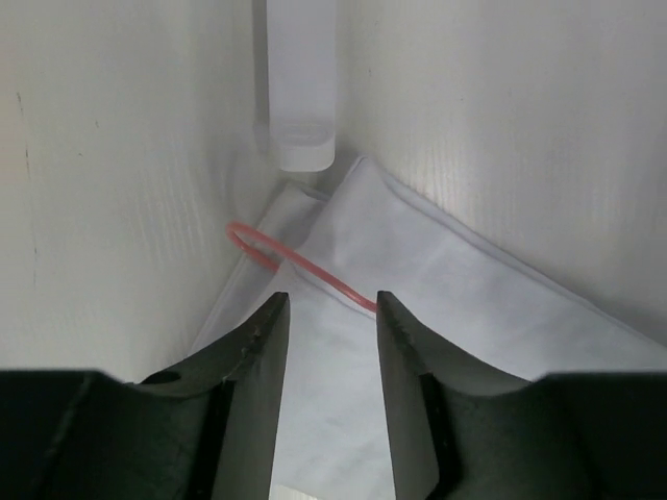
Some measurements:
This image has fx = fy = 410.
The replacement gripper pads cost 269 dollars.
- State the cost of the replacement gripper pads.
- The replacement gripper pads cost 269 dollars.
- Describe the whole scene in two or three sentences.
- Two dark gripper fingers reach in from the bottom of the view over a pale, folded piece of cloth with a reddish-pink strip or cord lying across it. The cloth rests on a light-coloured surface, and a long white object with a rounded end extends down from the top edge.
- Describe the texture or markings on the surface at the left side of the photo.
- The pale surface has faint streaky lines, with a few small dark marks near the left edge.
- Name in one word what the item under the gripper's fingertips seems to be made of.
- Fabric
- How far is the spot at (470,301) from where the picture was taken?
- approx. 21 cm
